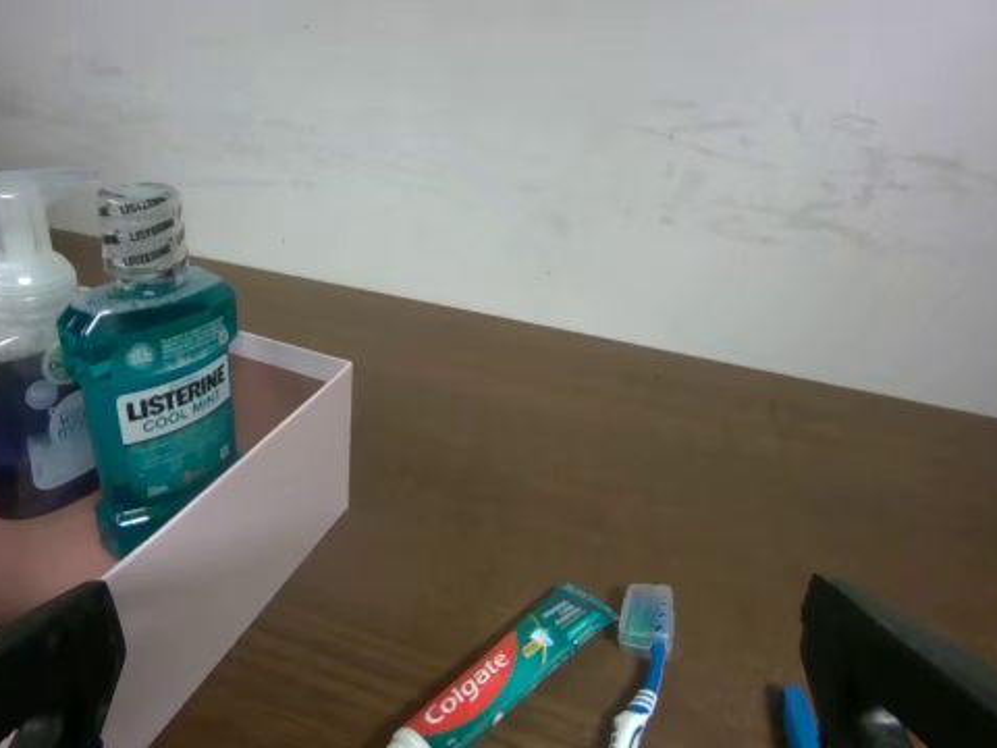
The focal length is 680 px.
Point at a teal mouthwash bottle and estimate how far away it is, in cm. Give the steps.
Position in the image: (148, 331)
Endpoints: (77, 380), (227, 349)
Span in the image = √((227 − 77)² + (380 − 349)²) = 153 px
Actual span ≈ 6.3 cm
Distance from the camera = focal length × actual span ÷ span in the image = 680 × 6.3 ÷ 153 = 28.0 cm
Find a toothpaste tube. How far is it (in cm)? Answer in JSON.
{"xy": [572, 613], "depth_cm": 31.1}
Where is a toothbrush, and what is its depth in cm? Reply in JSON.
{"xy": [647, 622], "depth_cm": 31.0}
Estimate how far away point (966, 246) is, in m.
0.512
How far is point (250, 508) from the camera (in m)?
0.270
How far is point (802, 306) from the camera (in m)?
0.565
